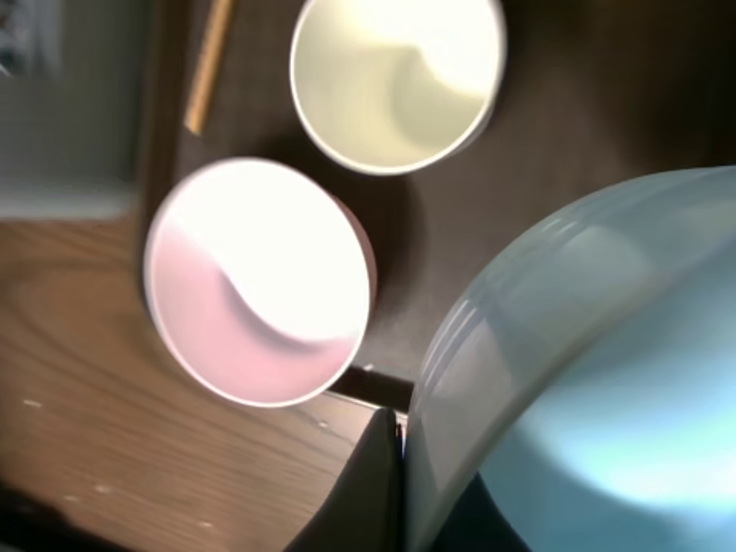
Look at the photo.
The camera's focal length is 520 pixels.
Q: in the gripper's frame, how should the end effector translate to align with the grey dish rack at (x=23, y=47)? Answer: 18.3 cm to the left and 6.3 cm up
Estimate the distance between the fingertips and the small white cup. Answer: ~20.6 cm
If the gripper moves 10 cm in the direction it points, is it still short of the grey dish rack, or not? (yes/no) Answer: Yes
